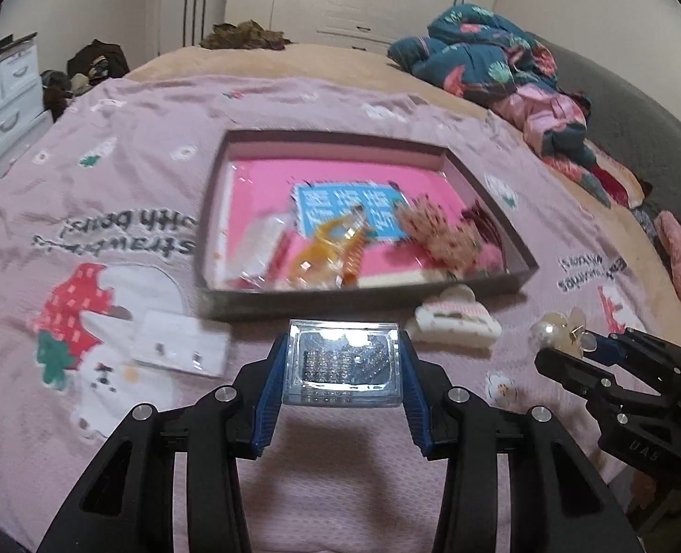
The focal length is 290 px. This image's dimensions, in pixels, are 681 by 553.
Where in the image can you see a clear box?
[341,363]

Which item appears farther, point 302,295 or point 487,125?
point 487,125

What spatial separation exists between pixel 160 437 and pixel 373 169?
0.351m

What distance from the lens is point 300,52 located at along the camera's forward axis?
96.0 cm

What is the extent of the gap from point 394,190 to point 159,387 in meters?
0.300

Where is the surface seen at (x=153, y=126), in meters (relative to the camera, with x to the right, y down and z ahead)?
(-0.282, -0.225, 0.323)

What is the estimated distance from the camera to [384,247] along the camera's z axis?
0.854 ft

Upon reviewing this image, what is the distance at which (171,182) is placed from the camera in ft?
0.837

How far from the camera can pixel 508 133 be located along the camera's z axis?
0.584m

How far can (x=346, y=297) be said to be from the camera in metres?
0.186

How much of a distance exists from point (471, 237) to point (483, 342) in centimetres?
9.6

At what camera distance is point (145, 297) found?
0.180 m

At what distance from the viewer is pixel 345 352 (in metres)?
0.103

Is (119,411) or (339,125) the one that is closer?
(119,411)

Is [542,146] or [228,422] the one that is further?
[542,146]

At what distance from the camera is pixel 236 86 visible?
0.462 meters

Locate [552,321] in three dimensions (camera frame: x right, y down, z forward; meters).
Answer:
(0.132, 0.029, 0.142)

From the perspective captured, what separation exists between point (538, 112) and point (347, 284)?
99.3 cm
